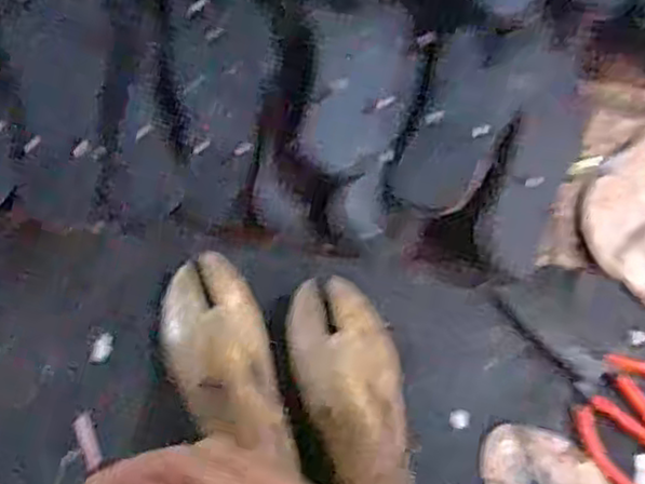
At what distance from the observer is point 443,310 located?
0.659m

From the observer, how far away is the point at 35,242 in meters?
0.642

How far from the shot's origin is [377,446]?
0.536 metres

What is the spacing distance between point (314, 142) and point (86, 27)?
0.753 ft

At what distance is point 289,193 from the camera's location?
0.671 m

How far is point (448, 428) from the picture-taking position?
0.623 meters

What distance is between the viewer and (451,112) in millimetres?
674

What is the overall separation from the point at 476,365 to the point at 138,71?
39.4cm

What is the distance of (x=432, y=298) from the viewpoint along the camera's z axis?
2.173ft

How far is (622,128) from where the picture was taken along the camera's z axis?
779mm

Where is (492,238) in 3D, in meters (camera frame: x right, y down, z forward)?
(0.143, -0.003, 0.657)

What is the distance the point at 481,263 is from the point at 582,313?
102mm

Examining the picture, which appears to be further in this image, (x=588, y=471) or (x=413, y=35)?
(x=413, y=35)

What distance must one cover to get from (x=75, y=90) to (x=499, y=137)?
37.5cm

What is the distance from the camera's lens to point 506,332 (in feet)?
2.125

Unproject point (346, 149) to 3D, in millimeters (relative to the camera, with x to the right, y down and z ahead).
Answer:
(20, -82, 674)

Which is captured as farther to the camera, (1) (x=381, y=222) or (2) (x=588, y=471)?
(1) (x=381, y=222)

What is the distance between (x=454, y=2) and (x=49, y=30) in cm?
36.3

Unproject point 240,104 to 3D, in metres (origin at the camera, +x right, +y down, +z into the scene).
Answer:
(-0.075, -0.124, 0.673)

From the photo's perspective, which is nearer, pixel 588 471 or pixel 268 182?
pixel 588 471

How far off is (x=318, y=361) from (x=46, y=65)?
35.3cm
